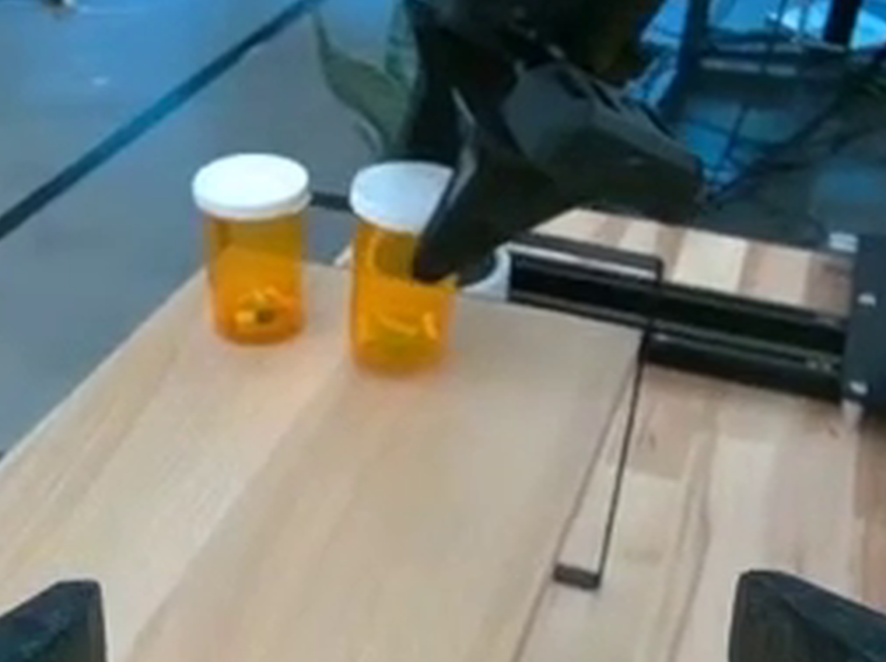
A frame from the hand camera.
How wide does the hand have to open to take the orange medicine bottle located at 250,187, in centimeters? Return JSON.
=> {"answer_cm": 4}
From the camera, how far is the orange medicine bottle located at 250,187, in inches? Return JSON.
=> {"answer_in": 17}
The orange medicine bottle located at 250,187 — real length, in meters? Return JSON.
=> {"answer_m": 0.07}
